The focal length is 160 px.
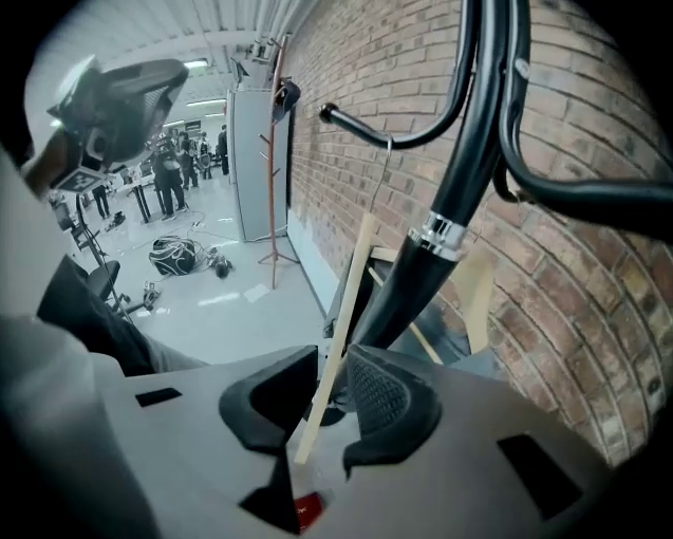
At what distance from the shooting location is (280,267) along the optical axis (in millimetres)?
1493

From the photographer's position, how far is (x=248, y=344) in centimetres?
91.9

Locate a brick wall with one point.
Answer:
[346,114]

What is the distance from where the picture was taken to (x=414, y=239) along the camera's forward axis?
0.368ft

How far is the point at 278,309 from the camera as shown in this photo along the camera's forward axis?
116.0 cm

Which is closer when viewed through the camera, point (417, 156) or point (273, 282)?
point (417, 156)

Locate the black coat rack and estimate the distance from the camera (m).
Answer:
(463,178), 0.080 m

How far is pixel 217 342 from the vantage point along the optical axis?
0.864 meters

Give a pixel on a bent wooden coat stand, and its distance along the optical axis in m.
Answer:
[272, 161], 0.858 m

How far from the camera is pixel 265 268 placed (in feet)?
4.738

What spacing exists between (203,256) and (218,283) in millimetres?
427

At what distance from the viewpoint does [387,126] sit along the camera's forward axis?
405 mm

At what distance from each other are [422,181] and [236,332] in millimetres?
1280

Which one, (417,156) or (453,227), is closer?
(453,227)

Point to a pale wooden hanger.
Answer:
(346, 315)

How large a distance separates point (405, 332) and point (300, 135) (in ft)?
5.027

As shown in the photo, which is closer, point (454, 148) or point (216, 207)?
point (454, 148)

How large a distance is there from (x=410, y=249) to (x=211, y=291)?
1.513 m

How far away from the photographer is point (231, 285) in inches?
48.15

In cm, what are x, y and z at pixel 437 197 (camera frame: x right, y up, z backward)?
(7.4, 5.2, -9.9)

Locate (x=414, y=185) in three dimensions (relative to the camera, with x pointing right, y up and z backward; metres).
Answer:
(0.222, 0.238, -0.396)
